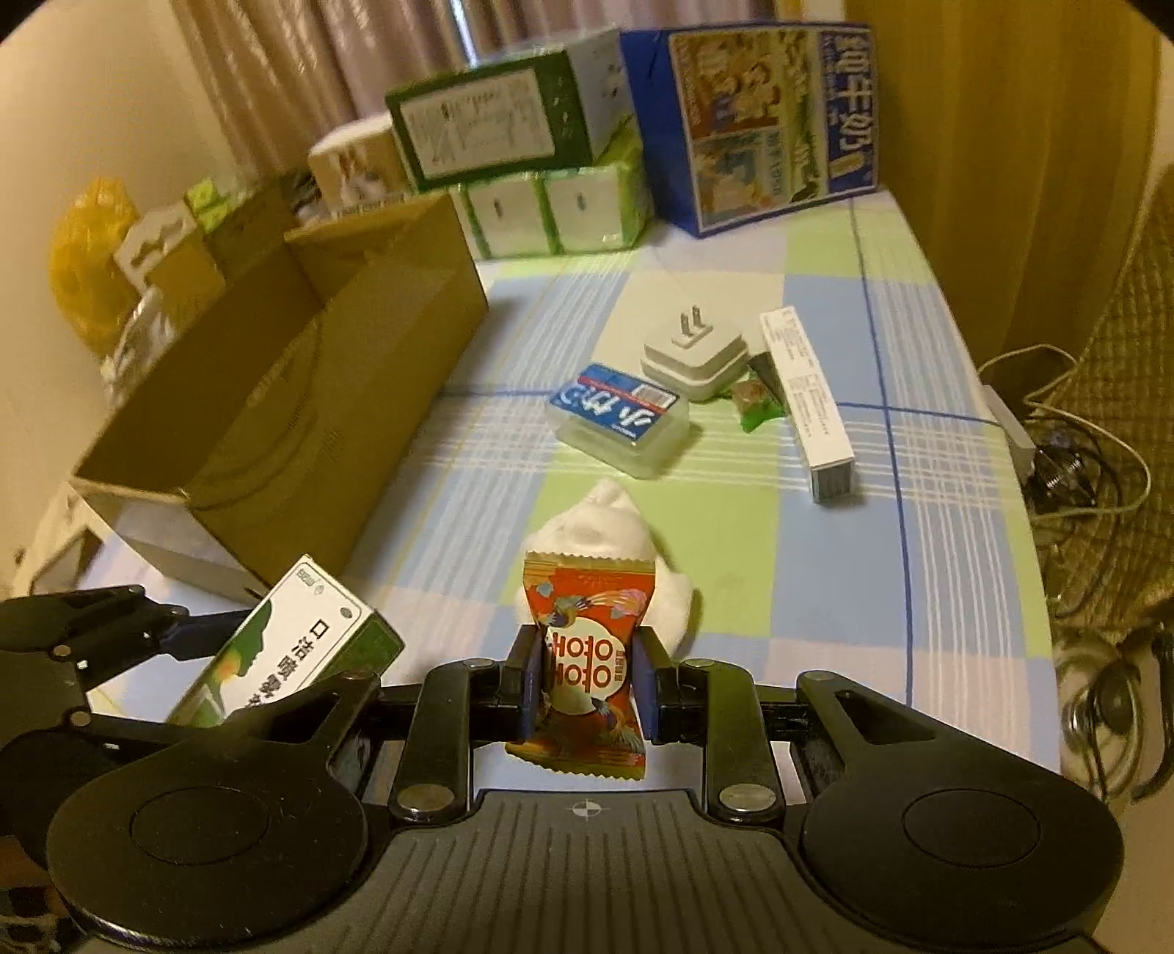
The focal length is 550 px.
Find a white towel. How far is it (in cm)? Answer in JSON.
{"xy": [605, 525], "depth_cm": 26.0}
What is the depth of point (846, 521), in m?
0.292
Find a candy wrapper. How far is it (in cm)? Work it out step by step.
Pixel: (588, 604)
Opposite edges: (574, 772), (589, 557)
Size in pixels = √((589 - 574)² + (772 - 557)²) = 216 px
Real size ≈ 5.9 cm
Depth = focal length × real size / size in pixels = 550 × 5.9 / 216 = 15.0 cm
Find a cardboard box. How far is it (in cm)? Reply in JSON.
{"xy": [756, 120], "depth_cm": 42.8}
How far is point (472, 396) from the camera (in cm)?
42.9
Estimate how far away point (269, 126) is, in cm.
135.4
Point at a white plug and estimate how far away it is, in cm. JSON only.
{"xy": [690, 356], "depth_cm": 36.0}
